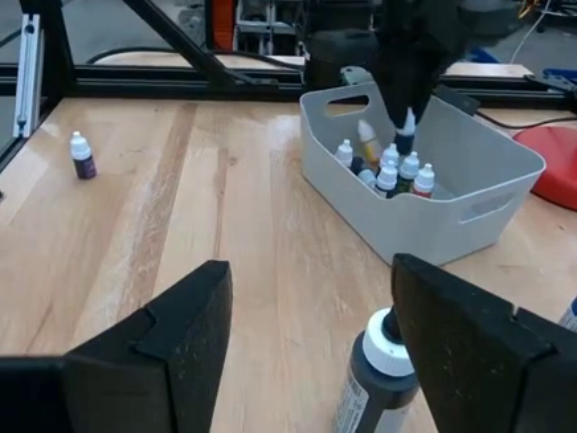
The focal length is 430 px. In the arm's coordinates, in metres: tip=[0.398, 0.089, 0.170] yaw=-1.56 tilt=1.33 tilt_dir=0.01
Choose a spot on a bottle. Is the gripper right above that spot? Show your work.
Bottle: at (377, 367)
Where the gripper would land: below the picture
Error right in the picture ~ 0.037 m
Error up in the picture ~ 0.035 m
Picture right, in the arm's axes = (cos(yaw), sin(yaw)) = (cos(-1.56), sin(-1.56)) = (0.011, -1.000)
Picture up, in the arm's axes = (-sin(yaw), cos(yaw)) = (1.000, 0.011)
Move = error right * picture right + error up * picture up = 0.037 * (0.011, -1.000) + 0.035 * (1.000, 0.011) = (0.035, -0.037) m
Goal = tip + move = (0.398, 0.089) + (0.035, -0.037) = (0.433, 0.052) m
Distance to move = sqrt(0.035**2 + (-0.037)**2) = 0.051 m
Lined up (within 0.02 m)? 0.051 >= 0.02, so no
